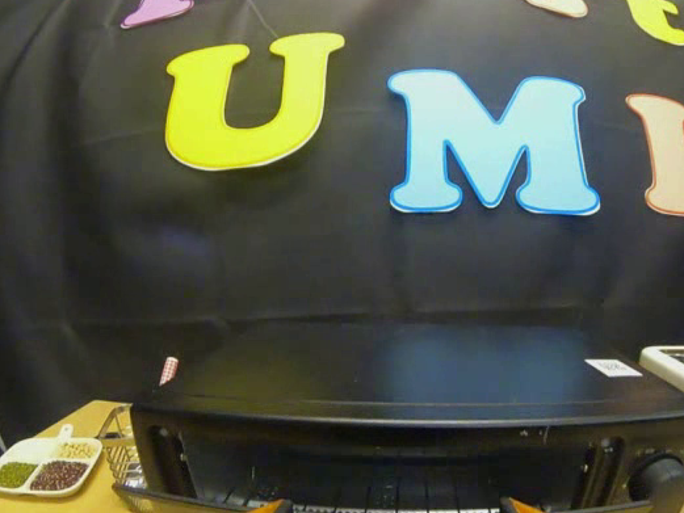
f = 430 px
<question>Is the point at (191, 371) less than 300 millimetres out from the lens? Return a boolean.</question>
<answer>True</answer>
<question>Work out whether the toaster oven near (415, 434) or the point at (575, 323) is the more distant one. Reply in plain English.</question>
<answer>It's the point at (575, 323).</answer>
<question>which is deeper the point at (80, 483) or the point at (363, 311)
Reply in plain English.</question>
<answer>The point at (363, 311), by depth.</answer>
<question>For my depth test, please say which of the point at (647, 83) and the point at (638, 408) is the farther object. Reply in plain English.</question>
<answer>The point at (647, 83) is deeper.</answer>
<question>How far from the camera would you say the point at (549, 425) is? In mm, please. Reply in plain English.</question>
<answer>It's about 162 millimetres away.</answer>
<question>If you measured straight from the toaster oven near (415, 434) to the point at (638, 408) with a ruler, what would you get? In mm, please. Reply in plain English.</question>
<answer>Looks like 117 millimetres.</answer>
